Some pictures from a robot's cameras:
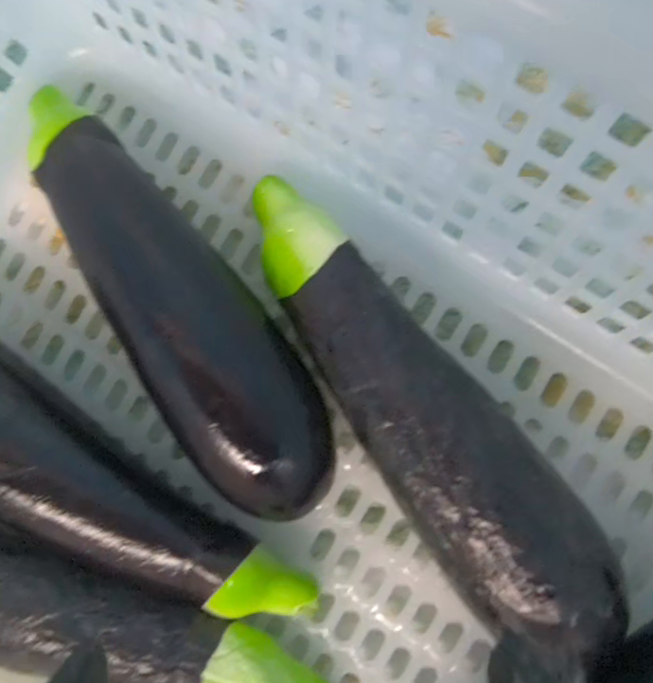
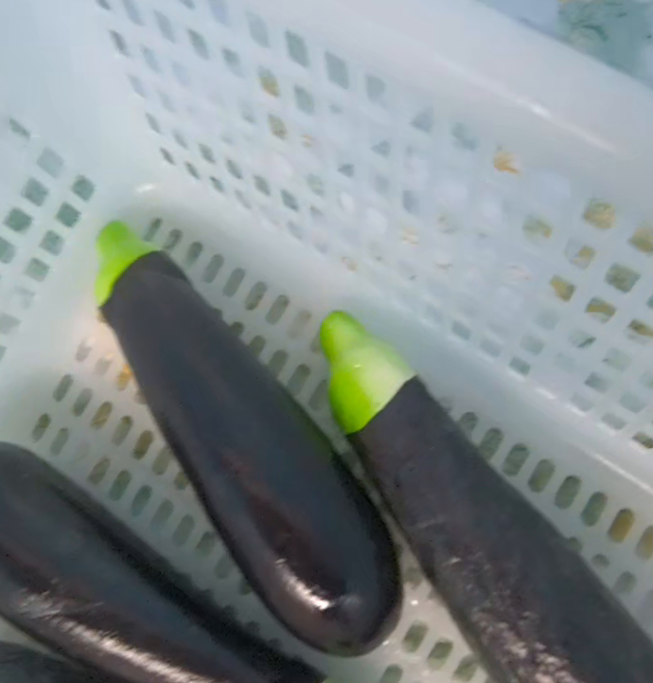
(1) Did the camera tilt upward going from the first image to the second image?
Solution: yes
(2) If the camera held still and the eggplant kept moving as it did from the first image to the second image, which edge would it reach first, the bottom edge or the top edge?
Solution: the bottom edge
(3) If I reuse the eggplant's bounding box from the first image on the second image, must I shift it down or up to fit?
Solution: down
